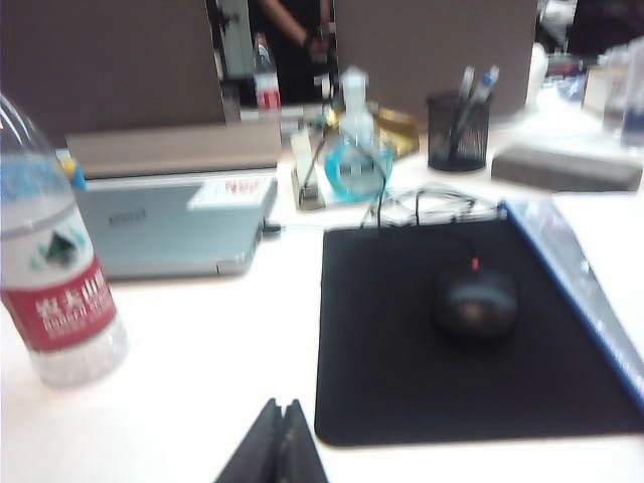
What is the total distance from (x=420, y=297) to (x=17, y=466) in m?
0.297

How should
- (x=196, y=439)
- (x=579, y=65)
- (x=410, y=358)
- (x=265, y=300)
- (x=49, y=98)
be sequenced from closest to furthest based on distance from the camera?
(x=196, y=439)
(x=410, y=358)
(x=265, y=300)
(x=49, y=98)
(x=579, y=65)

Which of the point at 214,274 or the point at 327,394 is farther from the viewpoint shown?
the point at 214,274

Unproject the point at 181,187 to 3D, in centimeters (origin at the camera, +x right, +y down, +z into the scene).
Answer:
(-19.5, -7.0, 61.2)

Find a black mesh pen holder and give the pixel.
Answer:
(458, 130)

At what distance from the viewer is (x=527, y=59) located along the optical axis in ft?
2.426

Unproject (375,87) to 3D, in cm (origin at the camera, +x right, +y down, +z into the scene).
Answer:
(8.0, -25.5, 76.3)

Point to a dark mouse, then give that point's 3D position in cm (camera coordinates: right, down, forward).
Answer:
(475, 303), at (10.4, 4.5, 32.4)

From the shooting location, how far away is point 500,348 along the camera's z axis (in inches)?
12.64

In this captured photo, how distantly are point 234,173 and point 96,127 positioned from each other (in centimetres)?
29.3

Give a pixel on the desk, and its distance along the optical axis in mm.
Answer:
(202, 352), 347 mm

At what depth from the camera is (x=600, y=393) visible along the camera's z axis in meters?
0.280

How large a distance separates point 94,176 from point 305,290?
0.555 m

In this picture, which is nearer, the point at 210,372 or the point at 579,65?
the point at 210,372

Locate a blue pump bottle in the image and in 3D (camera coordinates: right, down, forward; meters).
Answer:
(354, 151), at (0.032, -0.107, 0.551)

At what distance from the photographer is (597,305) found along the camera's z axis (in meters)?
0.339

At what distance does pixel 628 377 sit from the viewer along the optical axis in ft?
0.913

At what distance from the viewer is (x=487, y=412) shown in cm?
27.5

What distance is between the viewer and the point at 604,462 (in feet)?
0.798

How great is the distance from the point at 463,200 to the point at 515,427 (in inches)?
13.09

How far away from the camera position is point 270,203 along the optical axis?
56.8 cm
